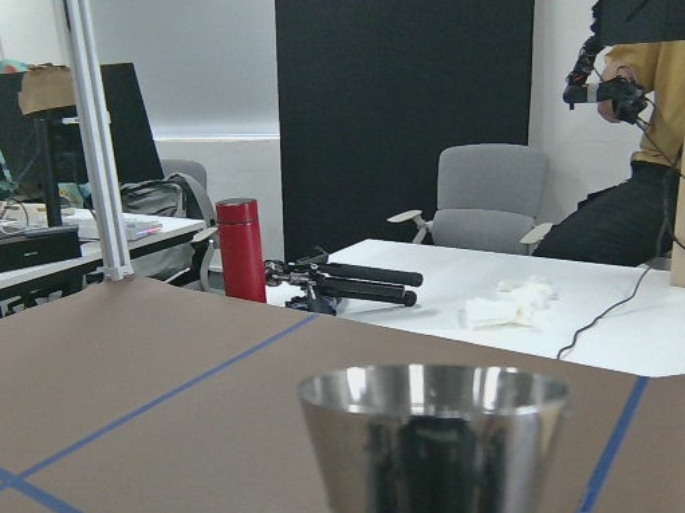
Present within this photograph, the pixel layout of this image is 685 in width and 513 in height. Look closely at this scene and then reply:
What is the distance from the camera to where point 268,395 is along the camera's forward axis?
61.1 centimetres

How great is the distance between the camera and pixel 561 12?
2271mm

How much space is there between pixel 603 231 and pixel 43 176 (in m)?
1.440

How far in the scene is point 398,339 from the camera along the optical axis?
0.718 m

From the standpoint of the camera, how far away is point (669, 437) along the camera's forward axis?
0.488 m

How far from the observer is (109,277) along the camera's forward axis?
0.995 meters

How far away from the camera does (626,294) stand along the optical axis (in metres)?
1.085

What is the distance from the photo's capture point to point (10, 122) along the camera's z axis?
1.831 meters

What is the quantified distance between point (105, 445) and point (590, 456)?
1.335ft

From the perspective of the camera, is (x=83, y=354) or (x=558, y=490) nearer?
(x=558, y=490)

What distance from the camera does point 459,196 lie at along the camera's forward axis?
2395 millimetres

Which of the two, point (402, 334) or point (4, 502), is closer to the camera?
point (4, 502)

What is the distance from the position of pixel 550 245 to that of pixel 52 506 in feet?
3.793

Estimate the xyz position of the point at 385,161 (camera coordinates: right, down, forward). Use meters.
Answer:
(0.186, -0.411, 2.702)

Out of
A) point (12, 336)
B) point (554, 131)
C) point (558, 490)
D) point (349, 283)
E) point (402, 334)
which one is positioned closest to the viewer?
point (558, 490)

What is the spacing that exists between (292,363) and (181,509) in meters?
0.240

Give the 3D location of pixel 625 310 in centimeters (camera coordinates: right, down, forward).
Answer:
(47.3, 9.0, 101.9)

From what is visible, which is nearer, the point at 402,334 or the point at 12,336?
the point at 402,334

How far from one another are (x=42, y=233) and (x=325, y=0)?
1.658m

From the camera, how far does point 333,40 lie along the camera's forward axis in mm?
2700

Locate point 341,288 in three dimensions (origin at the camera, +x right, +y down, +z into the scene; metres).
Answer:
(-0.002, 0.055, 1.056)

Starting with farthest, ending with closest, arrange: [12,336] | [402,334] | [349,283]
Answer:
1. [349,283]
2. [12,336]
3. [402,334]

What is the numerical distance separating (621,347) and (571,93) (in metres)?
0.652
